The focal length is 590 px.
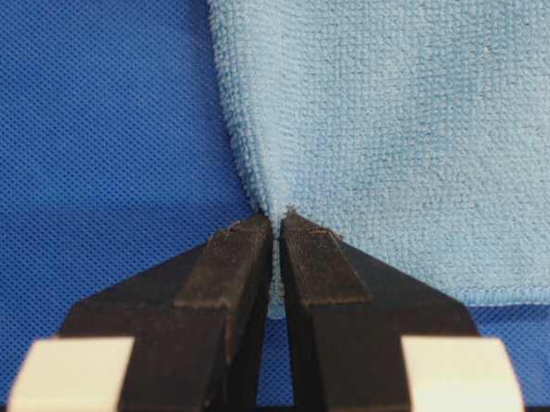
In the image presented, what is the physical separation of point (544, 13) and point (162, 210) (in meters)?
0.10

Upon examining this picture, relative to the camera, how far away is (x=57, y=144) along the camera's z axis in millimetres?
146

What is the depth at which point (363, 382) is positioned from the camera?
0.07 meters

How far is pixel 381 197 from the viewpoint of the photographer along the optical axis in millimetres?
148

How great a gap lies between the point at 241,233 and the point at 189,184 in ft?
0.10

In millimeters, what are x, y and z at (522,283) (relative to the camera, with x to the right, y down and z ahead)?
(62, 19, 148)

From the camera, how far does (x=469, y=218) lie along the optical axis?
0.15 m

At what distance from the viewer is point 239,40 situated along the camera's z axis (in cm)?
13.9

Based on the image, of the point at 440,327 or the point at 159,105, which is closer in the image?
the point at 440,327

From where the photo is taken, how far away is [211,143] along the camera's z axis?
14.6 cm

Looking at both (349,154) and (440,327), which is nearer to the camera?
(440,327)

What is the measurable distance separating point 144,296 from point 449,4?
4.16 inches

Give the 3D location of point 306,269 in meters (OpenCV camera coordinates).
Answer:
(0.005, 0.011, 0.099)

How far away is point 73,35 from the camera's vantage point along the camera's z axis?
14.6 centimetres

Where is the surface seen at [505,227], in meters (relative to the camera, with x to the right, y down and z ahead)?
(0.058, 0.005, 0.149)

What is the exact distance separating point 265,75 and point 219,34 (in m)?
0.01

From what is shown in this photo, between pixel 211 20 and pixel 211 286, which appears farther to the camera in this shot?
pixel 211 20

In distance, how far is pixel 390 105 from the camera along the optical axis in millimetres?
148

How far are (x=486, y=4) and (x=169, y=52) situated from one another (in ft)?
0.26

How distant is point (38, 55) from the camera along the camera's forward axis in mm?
146

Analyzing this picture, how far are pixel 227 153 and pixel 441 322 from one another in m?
0.08
